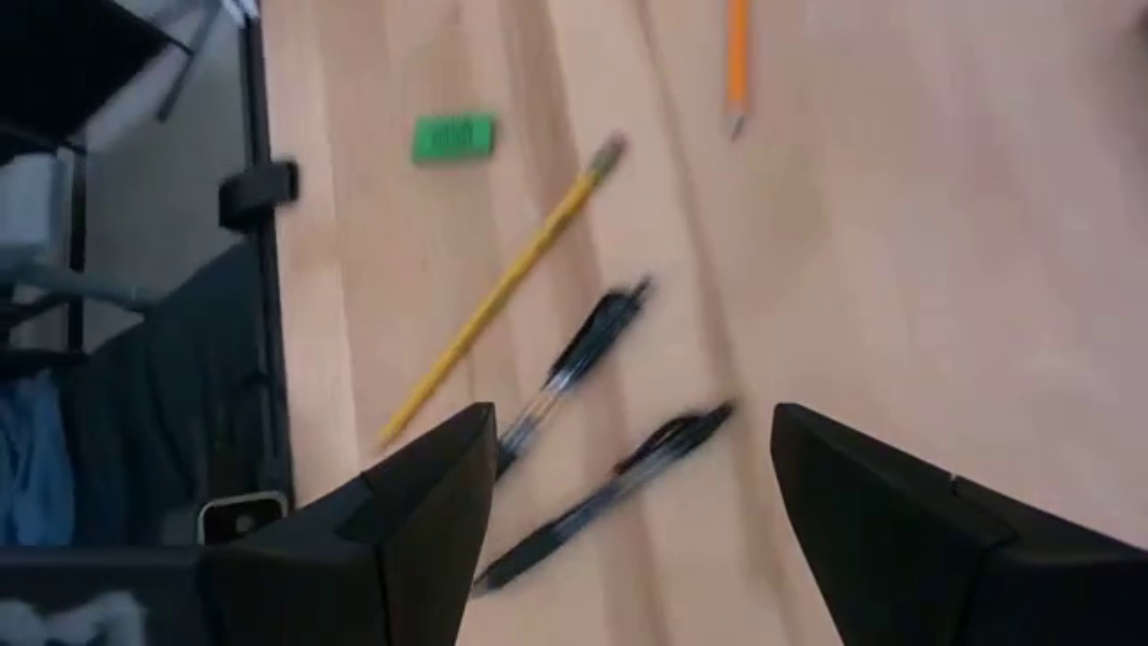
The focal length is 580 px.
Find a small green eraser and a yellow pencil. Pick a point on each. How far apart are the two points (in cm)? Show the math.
Small green eraser: pixel (452, 137), depth ≈ 28.5 cm
Yellow pencil: pixel (503, 296), depth ≈ 26.8 cm
Difference in the image plane ≈ 8.4 cm
Depth difference = 28.5 - 26.8 = 1.7 cm
Distance = √(difference in the image plane² + depth difference²) = √(8.4² + 1.7²) = 8.6 cm
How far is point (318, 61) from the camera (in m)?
0.333
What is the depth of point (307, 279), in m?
0.314
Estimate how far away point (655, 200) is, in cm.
25.0
